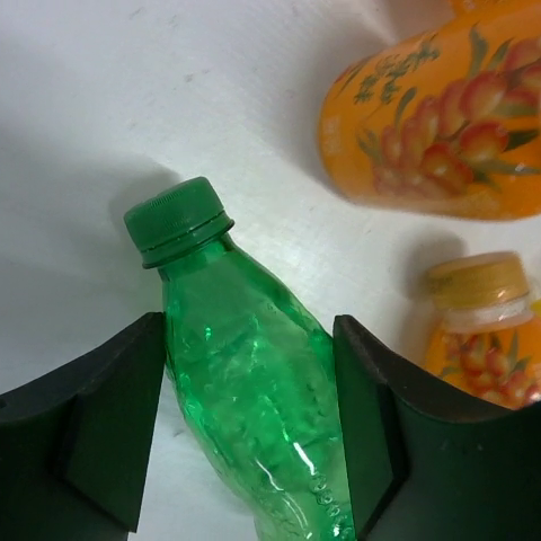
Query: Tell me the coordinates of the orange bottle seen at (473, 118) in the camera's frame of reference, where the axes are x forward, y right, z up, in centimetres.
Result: 11.2, 5.3, 4.0
